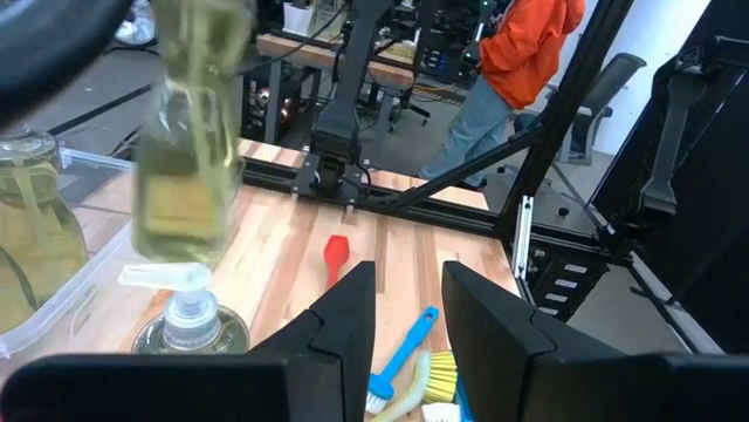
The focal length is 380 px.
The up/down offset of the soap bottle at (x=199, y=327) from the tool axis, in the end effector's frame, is 7.4 centimeters down.
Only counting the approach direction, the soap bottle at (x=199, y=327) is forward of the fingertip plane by 7.7 centimeters.
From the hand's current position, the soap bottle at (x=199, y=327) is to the left.
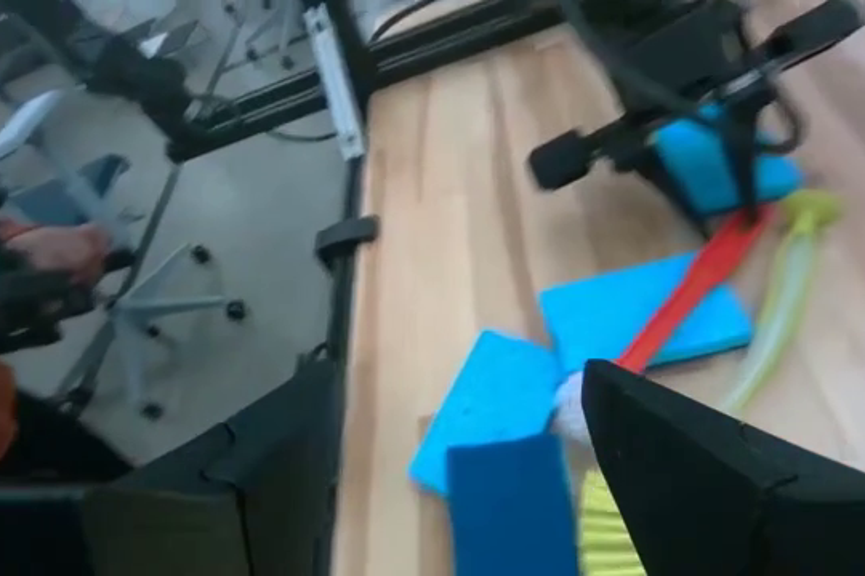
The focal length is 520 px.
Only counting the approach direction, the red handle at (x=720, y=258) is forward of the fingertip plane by 19.3 centimeters.
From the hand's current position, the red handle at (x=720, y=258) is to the right.
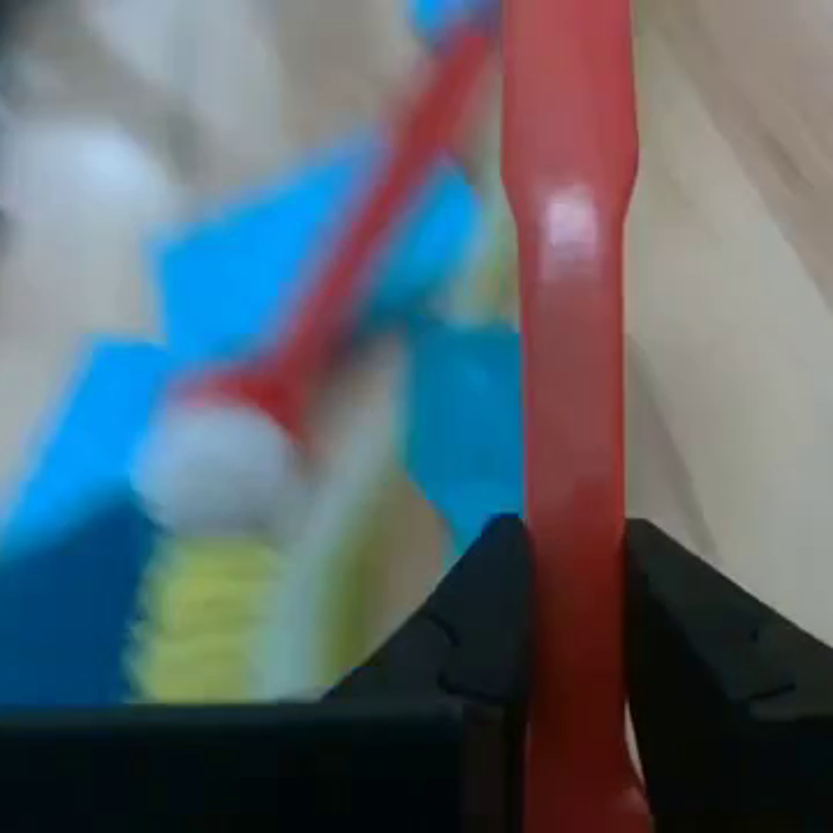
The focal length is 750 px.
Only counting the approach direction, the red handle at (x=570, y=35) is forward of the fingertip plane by 1.4 centimeters.
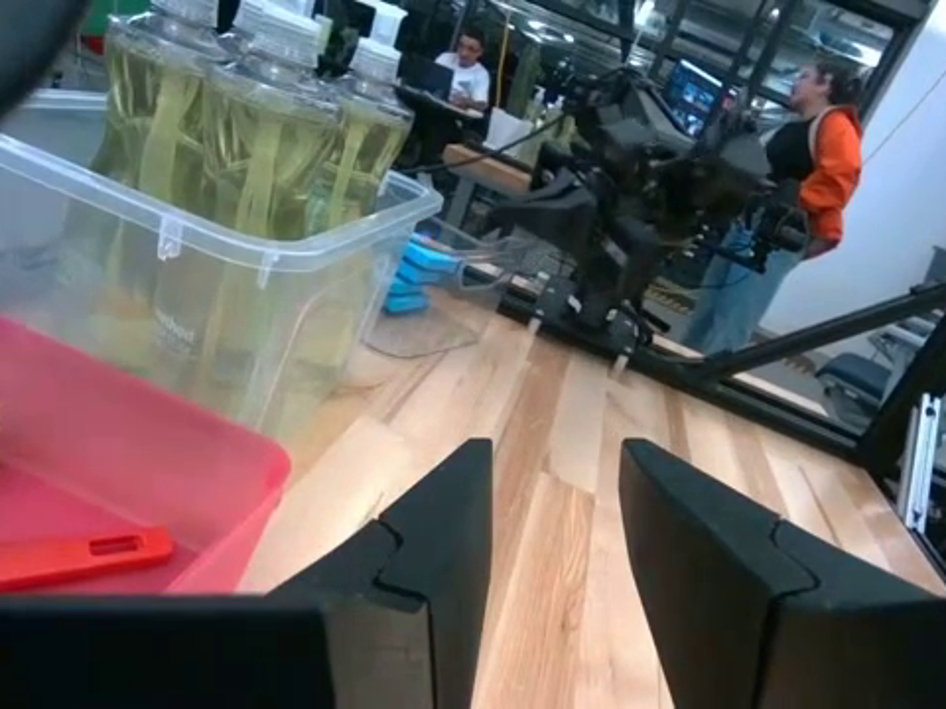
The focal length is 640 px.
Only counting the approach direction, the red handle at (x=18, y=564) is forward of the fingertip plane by 11.2 centimeters.
